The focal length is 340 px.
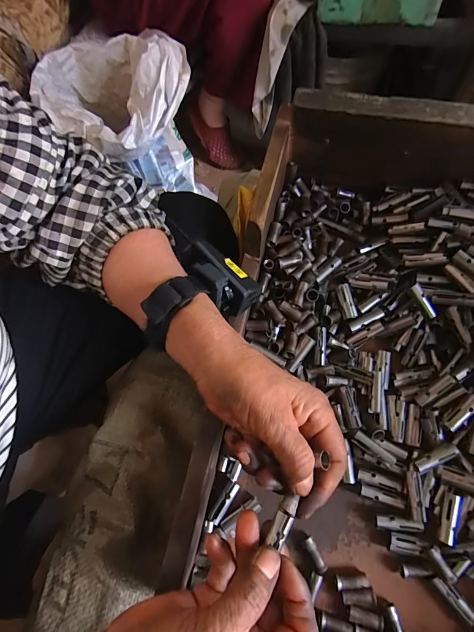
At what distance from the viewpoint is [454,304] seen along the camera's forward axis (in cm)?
30.7

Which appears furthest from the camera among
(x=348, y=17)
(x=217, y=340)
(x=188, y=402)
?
(x=348, y=17)

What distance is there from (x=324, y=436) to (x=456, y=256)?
215mm

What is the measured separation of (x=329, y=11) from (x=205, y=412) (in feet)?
2.44

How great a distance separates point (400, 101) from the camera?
308mm

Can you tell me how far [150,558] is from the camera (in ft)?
1.01

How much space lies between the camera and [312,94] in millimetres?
320

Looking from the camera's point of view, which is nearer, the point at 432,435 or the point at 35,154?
the point at 35,154

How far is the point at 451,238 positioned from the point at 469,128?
0.10 metres

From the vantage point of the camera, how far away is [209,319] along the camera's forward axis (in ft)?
0.82

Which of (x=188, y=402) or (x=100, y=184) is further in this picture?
(x=188, y=402)

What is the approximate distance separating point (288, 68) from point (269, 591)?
0.85 metres

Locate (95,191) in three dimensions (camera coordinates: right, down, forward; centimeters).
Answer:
(-11.6, -10.1, 28.0)

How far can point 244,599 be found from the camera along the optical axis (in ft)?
0.60

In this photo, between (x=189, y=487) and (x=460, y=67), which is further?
(x=460, y=67)

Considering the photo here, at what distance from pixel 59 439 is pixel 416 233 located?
1.591 feet

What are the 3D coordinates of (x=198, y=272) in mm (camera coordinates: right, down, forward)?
(-32, -36, 283)

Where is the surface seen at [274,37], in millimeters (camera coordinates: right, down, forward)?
(72, -538, 661)

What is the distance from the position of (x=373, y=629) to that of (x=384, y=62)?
0.93 meters

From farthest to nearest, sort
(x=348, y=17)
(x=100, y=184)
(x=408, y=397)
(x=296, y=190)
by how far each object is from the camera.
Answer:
(x=348, y=17), (x=296, y=190), (x=408, y=397), (x=100, y=184)

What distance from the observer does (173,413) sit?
0.34m

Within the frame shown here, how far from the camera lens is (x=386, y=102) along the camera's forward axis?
1.023ft

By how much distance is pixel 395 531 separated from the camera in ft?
0.91
